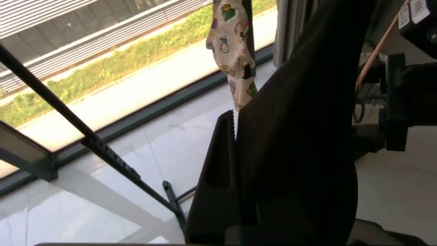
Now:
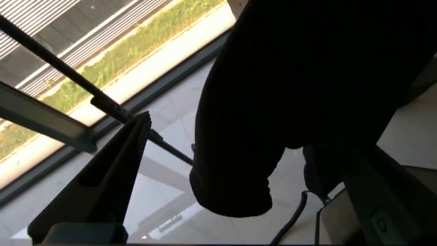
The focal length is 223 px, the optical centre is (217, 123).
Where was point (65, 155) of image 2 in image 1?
[17, 182]
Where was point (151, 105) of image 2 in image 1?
[125, 136]
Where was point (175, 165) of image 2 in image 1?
[143, 200]
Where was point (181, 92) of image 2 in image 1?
[157, 127]
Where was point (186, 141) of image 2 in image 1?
[156, 176]
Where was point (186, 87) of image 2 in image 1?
[161, 122]
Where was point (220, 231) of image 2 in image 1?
out of view
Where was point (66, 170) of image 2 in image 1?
[15, 198]
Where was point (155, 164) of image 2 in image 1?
[122, 198]
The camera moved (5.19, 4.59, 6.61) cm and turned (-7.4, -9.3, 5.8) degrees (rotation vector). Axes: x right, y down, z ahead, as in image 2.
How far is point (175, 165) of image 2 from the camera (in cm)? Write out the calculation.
Same point in image 1: (143, 200)
Lens distortion: small
Corrected for the turn = (143, 200) rotated by (7.4, 9.3, -5.8) degrees = (189, 172)
Parallax in x = 189 - 175 = 14 px
Pixels from centre = 189 - 217 = -28 px
Depth = (focal length × move right - pixels from centre × move ahead) / parallax = (223 × 5.19 - (-28) × 6.61) / 14 = (1157.37 - (-185.08)) / 14 = 1342.45 / 14 = 95.9 cm
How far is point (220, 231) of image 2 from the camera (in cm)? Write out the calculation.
Same point in image 1: out of view, so can't triangulate
Depth ≈ 81.8 cm
